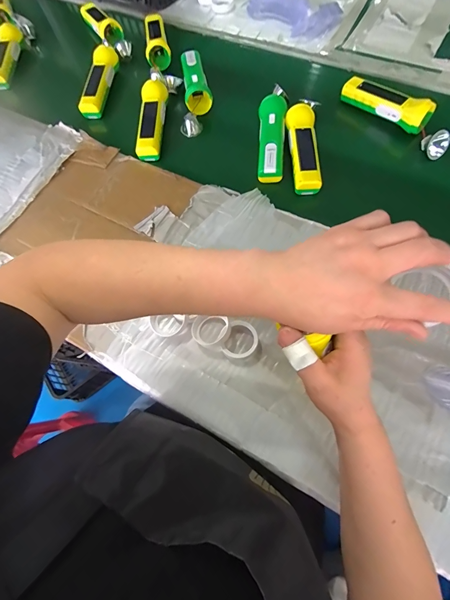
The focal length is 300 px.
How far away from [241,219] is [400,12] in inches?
26.03

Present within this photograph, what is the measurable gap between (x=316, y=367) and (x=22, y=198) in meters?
0.590

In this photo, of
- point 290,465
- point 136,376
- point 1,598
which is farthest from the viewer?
point 136,376

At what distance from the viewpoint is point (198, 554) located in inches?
7.28

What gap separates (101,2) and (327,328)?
1088 mm

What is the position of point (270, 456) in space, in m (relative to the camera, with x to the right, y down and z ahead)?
(0.056, 0.191, 0.368)

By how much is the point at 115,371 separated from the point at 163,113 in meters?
0.502

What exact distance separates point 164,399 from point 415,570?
0.297 m

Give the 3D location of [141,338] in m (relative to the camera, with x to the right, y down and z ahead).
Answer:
(-0.119, 0.055, 0.429)

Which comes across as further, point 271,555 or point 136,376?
point 136,376

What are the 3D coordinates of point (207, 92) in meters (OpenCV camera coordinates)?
(-0.034, -0.408, 0.595)

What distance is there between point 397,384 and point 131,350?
1.170 feet

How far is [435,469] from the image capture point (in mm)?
347

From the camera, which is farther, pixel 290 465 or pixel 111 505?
pixel 290 465

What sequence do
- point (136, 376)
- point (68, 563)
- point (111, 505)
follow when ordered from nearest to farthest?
point (68, 563)
point (111, 505)
point (136, 376)

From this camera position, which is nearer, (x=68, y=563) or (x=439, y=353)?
(x=68, y=563)

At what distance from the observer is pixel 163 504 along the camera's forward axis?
206mm

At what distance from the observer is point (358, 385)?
268 millimetres

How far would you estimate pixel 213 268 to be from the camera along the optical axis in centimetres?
24.9

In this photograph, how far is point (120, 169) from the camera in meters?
0.570

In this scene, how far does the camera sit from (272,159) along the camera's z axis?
513mm

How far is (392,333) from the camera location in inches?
15.94

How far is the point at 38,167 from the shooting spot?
1.887 ft
